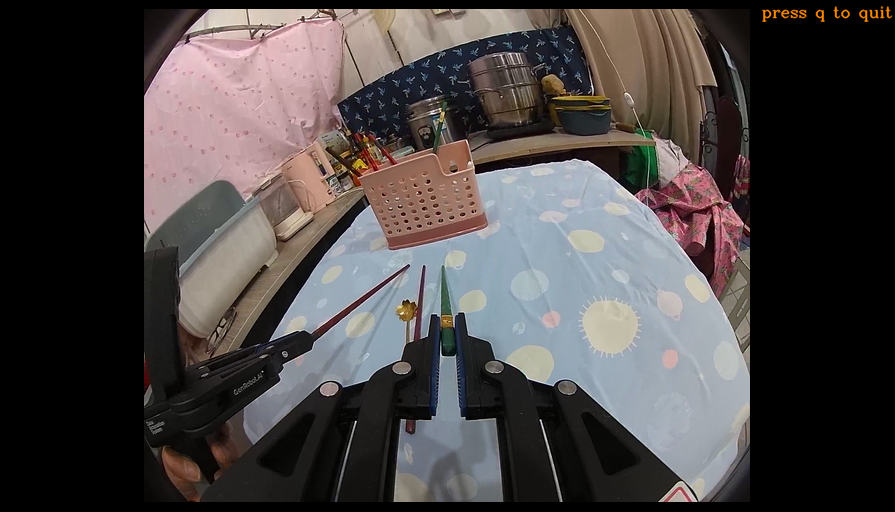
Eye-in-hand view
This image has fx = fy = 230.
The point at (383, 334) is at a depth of 0.275 m.
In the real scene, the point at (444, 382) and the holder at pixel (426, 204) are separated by 0.270 m, point to point.
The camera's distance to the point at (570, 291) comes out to 0.236 m.
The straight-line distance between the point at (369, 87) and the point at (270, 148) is 0.688 m.
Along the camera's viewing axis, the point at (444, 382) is 0.204 m out.
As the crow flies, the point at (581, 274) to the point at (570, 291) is 0.030 m.
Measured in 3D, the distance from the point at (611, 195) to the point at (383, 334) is 0.460 m.
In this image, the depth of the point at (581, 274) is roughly 0.248 m.
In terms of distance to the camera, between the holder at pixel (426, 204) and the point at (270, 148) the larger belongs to the point at (270, 148).
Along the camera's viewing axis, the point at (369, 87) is 1.025 m out.
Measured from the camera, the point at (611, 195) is 0.359 m away.
